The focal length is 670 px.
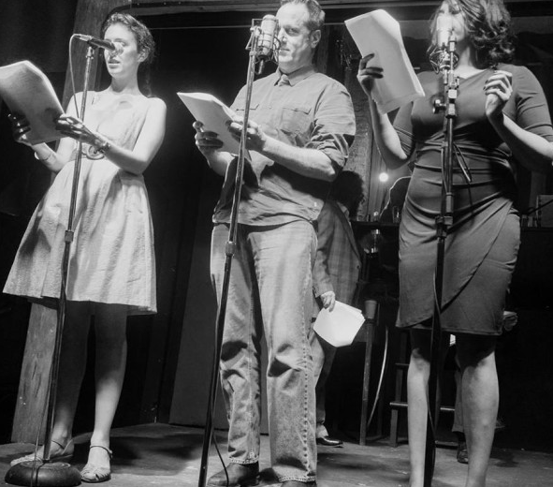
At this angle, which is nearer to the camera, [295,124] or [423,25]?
[295,124]

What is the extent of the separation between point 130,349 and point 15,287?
1.42 metres

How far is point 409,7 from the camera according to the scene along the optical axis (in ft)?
9.25

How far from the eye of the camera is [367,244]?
462cm

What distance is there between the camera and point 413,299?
194 cm

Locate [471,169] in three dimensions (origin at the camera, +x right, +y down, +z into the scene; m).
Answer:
(0.57, -0.21, 1.94)

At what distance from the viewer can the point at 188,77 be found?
12.7 feet

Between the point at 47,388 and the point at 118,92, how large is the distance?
4.30 ft

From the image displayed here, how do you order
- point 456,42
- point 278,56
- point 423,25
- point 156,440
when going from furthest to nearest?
1. point 423,25
2. point 156,440
3. point 278,56
4. point 456,42

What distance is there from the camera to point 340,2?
284 cm

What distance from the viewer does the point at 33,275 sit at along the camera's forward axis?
2357 millimetres

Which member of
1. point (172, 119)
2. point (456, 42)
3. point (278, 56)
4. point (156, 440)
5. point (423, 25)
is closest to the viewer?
point (456, 42)

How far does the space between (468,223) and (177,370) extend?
8.38 ft

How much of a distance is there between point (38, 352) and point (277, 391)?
1.41 metres

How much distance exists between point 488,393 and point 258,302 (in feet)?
2.69

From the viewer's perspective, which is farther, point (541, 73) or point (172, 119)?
point (541, 73)

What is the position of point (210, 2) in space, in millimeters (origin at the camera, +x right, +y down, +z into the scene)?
(-300, -1087, 2995)

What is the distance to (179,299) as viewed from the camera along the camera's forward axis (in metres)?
4.08

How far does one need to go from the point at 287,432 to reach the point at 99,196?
105 centimetres

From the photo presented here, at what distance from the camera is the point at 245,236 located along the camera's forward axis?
2.22 m

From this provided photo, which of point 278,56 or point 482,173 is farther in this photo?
point 278,56

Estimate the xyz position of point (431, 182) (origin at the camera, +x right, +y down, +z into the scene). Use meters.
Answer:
(0.46, -0.18, 1.97)

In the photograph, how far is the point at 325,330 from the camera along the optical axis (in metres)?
2.52
